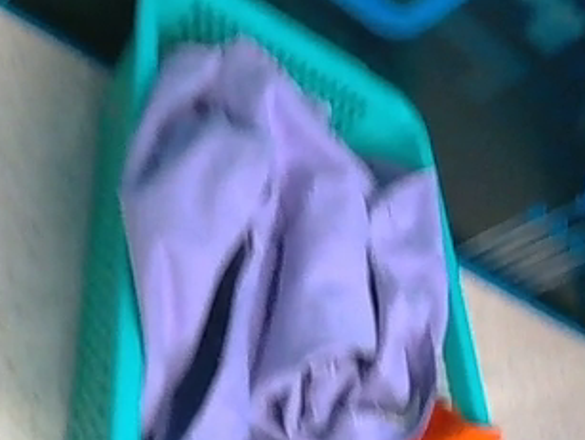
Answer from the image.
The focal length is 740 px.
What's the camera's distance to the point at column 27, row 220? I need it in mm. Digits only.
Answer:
416
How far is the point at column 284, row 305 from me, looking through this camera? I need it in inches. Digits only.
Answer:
14.2
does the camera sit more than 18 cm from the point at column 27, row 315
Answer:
yes
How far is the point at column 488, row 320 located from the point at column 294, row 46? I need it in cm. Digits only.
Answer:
36.7
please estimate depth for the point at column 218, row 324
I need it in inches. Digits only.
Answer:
13.3
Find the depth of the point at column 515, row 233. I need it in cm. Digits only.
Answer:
74.1
